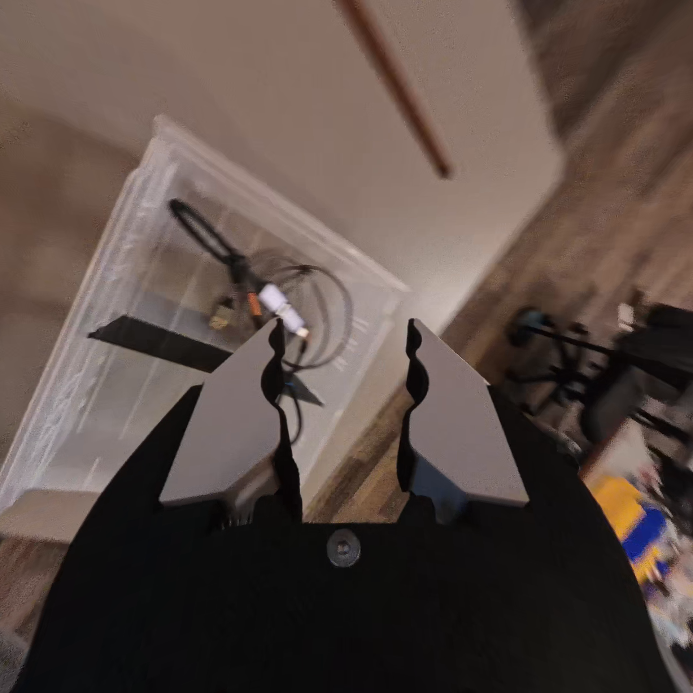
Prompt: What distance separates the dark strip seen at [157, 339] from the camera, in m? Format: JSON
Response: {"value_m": 0.248}

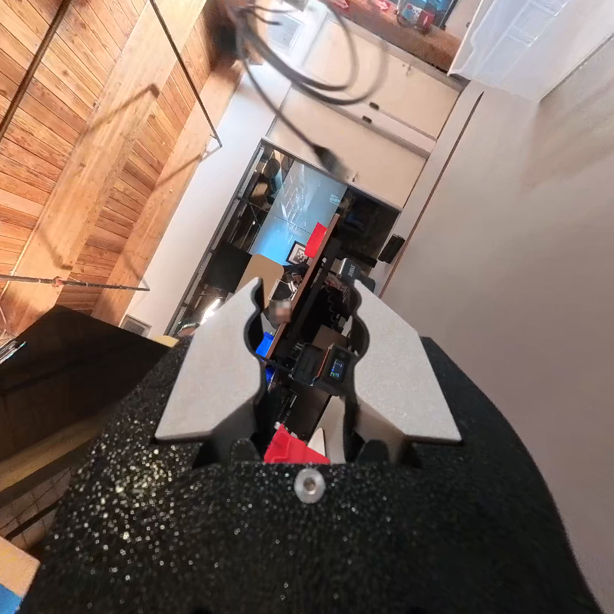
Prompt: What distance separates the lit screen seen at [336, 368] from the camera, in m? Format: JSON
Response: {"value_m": 0.430}

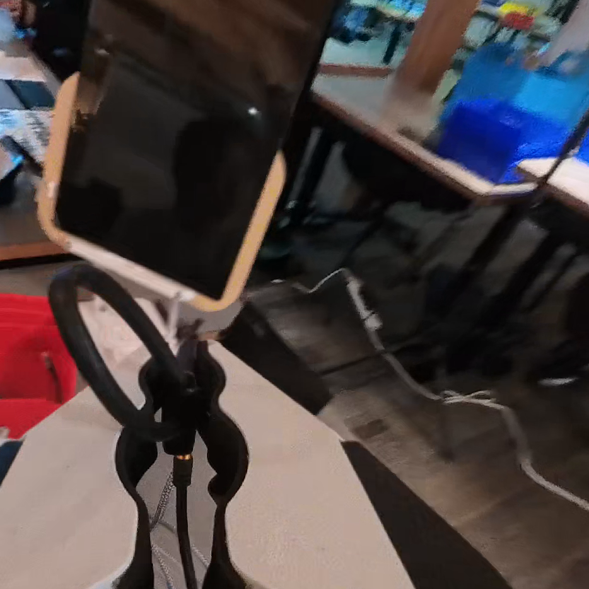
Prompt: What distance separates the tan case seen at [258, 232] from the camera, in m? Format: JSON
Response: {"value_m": 0.698}

